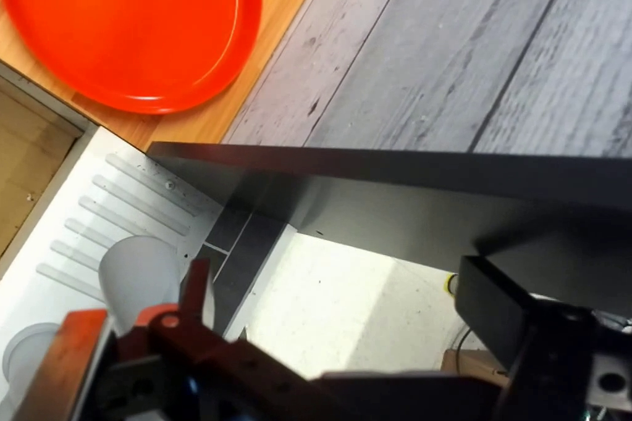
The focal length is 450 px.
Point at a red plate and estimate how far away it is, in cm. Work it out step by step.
Pixel: (147, 54)
Opposite edges: (36, 56), (248, 56)
Apparent size = 248 - 36 = 212 px
Physical size ≈ 14.5 cm
Distance from the camera = focal length * physical size / apparent size = 450 * 14.5 / 212 = 30.8 cm
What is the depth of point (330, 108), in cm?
25.9
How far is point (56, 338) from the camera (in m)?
0.105
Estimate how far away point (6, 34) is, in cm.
29.0
